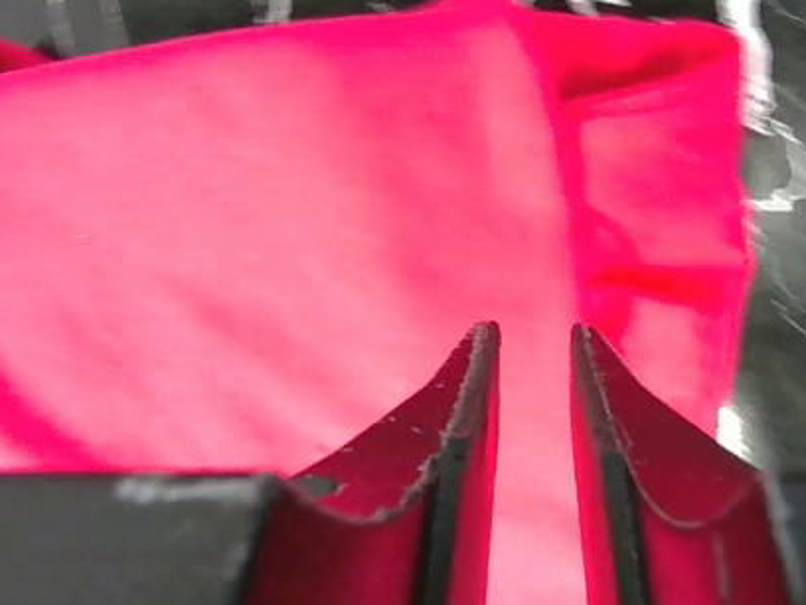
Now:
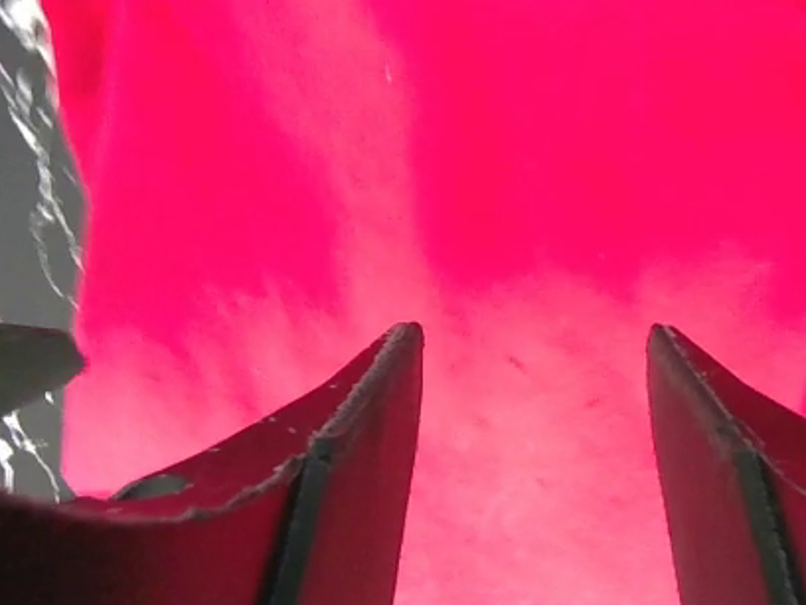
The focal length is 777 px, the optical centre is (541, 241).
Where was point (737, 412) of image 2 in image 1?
on the gripper
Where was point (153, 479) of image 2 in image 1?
on the gripper
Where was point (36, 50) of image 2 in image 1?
out of view
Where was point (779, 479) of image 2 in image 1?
on the gripper
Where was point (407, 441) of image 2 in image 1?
on the gripper
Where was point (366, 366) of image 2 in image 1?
on the gripper
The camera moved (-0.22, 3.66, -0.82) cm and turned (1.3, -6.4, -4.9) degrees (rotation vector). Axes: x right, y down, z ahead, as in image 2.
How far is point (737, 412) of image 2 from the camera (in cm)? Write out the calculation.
In image 1: it moves with the camera, so can't triangulate
Estimated depth: about 9.9 cm
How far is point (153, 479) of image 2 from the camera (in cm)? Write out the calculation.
In image 1: it moves with the camera, so can't triangulate
Estimated depth: about 7.9 cm
